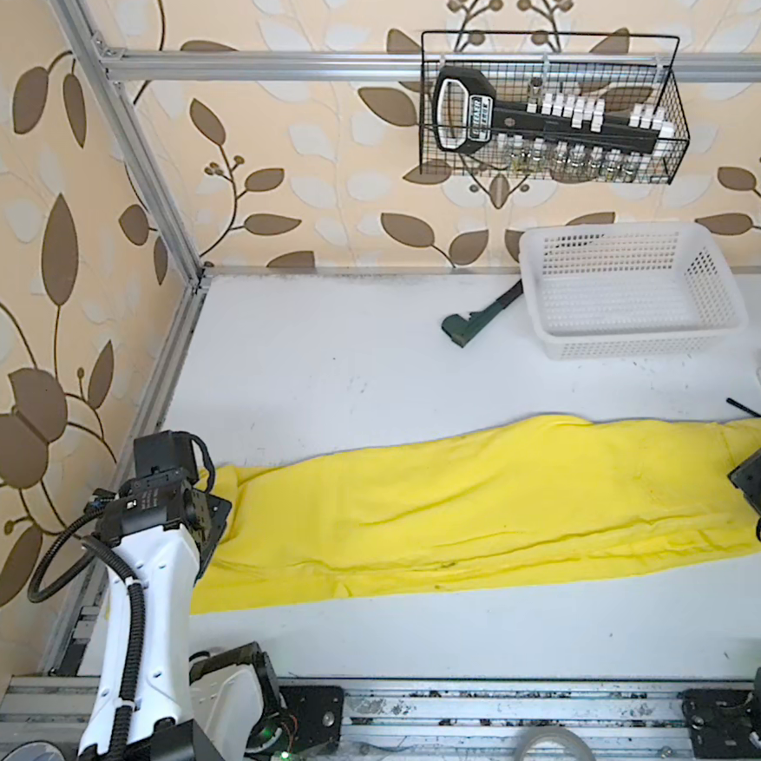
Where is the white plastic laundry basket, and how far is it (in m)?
(626, 290), 1.207 m
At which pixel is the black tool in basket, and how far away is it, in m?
(469, 115), 0.866 m
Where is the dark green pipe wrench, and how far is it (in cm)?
(460, 329), 112.8 cm
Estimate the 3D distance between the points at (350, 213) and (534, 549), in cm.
65.8
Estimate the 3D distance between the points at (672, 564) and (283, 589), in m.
0.529
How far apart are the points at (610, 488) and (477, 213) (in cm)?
53.3
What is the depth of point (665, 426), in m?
0.960
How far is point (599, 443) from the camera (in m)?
0.962
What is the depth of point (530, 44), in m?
0.926
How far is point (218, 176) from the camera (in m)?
1.107
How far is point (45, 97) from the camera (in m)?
0.849
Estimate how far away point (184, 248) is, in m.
1.210
